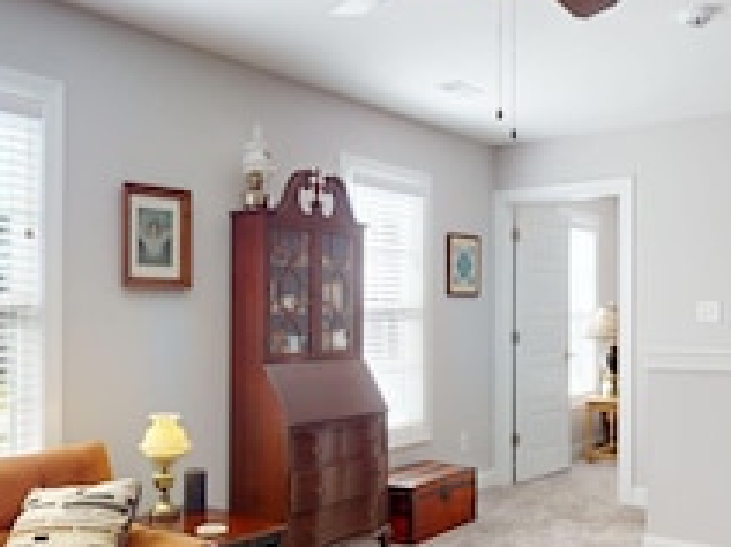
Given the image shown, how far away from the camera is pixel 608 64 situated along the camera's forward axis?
4.30m

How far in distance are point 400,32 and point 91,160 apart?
1462 millimetres

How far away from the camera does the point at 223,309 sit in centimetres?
415

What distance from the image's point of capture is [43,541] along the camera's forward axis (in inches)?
104

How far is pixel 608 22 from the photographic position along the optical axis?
3.69 metres

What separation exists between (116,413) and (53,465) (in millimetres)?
582

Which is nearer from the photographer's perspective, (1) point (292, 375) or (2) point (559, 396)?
(1) point (292, 375)

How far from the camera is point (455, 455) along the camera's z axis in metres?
5.81

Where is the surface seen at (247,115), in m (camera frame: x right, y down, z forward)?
(-0.62, -0.80, 4.33)

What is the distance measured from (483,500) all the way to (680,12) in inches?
136

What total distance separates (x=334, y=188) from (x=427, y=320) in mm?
1451

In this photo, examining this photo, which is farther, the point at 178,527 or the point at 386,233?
the point at 386,233

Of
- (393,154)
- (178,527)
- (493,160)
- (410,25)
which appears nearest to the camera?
(178,527)

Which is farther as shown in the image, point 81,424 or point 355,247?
point 355,247

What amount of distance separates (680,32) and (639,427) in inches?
108

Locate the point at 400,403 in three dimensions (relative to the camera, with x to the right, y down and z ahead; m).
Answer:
(0.21, 0.85, 5.41)

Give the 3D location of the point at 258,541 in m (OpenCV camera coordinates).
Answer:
(-0.39, 0.98, 2.98)

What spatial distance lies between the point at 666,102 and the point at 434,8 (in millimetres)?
2134

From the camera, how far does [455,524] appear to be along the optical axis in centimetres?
503

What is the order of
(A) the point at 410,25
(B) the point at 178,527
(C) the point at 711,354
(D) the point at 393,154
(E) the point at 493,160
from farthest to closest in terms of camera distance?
(E) the point at 493,160, (D) the point at 393,154, (C) the point at 711,354, (A) the point at 410,25, (B) the point at 178,527

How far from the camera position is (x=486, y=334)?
20.4 feet

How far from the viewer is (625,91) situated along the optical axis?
4.83 metres

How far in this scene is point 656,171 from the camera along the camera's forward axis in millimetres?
5595
